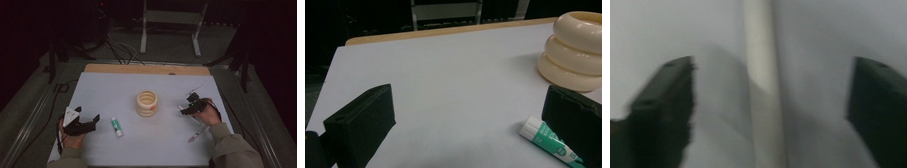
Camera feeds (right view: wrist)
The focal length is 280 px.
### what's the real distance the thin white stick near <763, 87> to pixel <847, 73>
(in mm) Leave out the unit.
38

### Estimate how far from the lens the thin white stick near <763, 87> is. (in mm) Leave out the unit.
123

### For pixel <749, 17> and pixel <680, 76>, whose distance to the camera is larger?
pixel <749, 17>

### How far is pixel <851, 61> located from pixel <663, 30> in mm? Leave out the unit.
88

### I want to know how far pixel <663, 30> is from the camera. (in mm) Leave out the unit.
128

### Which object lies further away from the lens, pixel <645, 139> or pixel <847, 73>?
pixel <847, 73>

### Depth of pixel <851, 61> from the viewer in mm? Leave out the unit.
127

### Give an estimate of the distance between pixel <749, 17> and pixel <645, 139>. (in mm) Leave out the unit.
77

